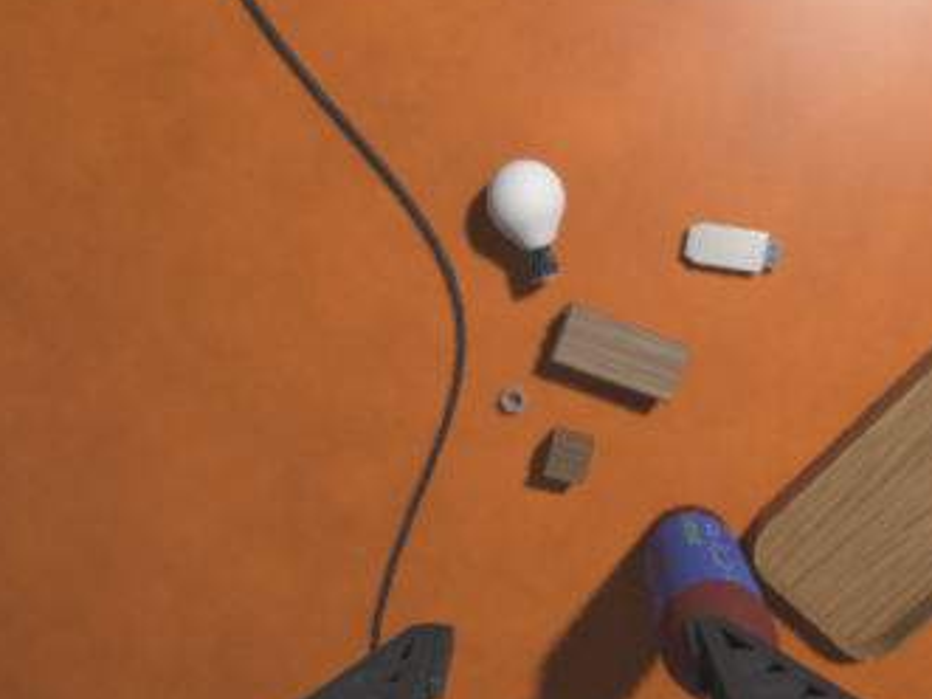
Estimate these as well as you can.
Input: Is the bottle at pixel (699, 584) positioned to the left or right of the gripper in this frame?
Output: Right for the bottle at pixel (699, 584).
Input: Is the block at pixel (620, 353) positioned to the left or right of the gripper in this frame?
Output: Right for the block at pixel (620, 353).
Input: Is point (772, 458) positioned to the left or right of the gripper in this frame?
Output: Right for point (772, 458).
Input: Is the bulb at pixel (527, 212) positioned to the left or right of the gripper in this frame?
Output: Left for the bulb at pixel (527, 212).
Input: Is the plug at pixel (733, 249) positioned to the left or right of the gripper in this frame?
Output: Right for the plug at pixel (733, 249).
